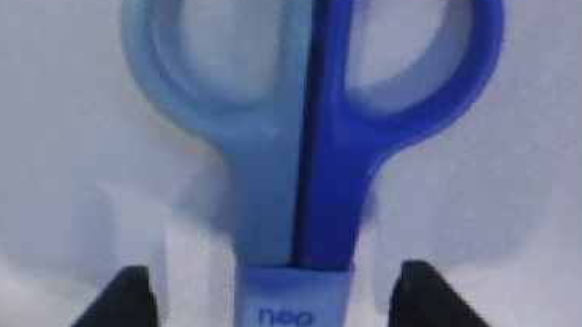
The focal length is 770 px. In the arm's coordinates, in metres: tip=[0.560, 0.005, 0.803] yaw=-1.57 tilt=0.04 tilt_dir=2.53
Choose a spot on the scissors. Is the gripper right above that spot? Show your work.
Scissors: pixel (296, 231)
Spot straight below the gripper: (269, 286)
Gap right in the picture ≈ 0.004 m
Gap up in the picture ≈ 0.010 m
Picture right, in the arm's axes = (cos(yaw), sin(yaw)) = (cos(-1.57), sin(-1.57)) = (0.001, -1.000)
Picture up, in the arm's axes = (-sin(yaw), cos(yaw)) = (1.000, 0.001)
Move = gap right * picture right + gap up * picture up = 0.004 * (0.001, -1.000) + 0.010 * (1.000, 0.001) = (0.010, -0.004) m
Target = tip + move = (0.560, 0.005) + (0.010, -0.004) = (0.570, 0.001) m
Distance to move = sqrt(0.010^2 + (-0.004)^2) = 0.011 m
Lined up (within 0.02 m)? 0.011 < 0.02, so yes
